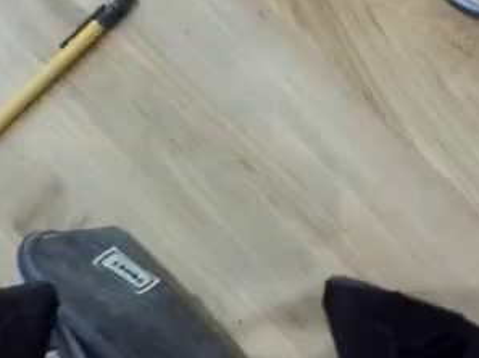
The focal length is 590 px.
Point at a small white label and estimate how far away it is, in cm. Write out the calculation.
Location: (112, 260)
Edges: (101, 253), (150, 289)
Span in pixels = √((150 - 101)² + (289 - 253)²) = 61 px
Actual span ≈ 3.8 cm
Depth = focal length × actual span / span in pixels = 590 × 3.8 / 61 = 36.8 cm
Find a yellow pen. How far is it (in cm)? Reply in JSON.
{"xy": [108, 13], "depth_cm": 40.7}
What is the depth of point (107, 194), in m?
0.402
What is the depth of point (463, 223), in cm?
35.5
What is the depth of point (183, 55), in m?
0.402
